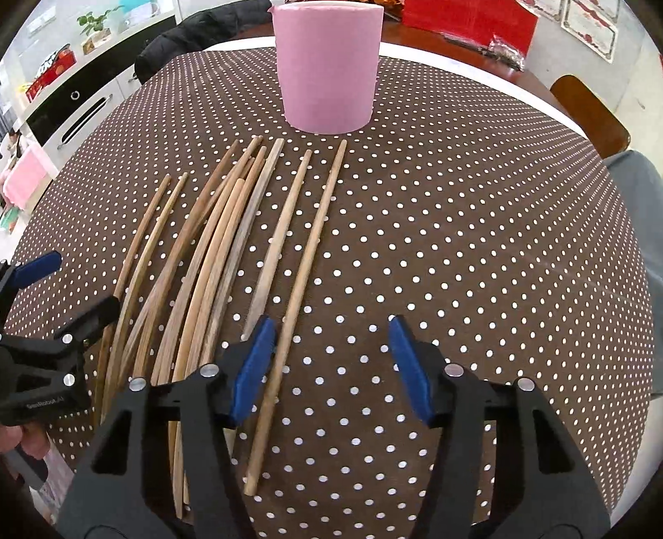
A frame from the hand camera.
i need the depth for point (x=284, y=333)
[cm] 12.4 centimeters
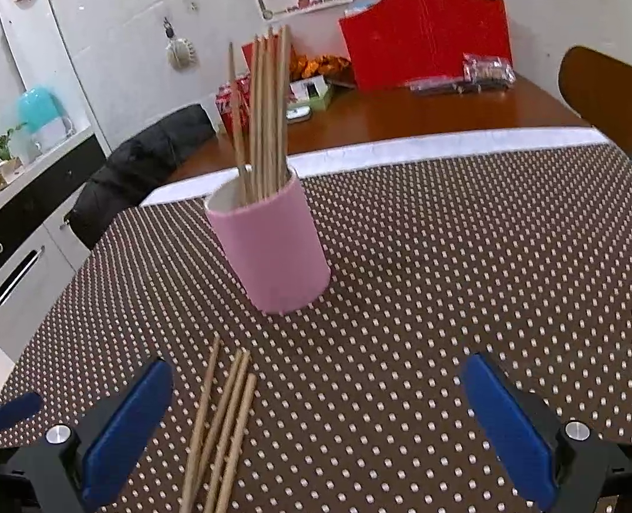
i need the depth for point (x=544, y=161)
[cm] 38.9 centimeters
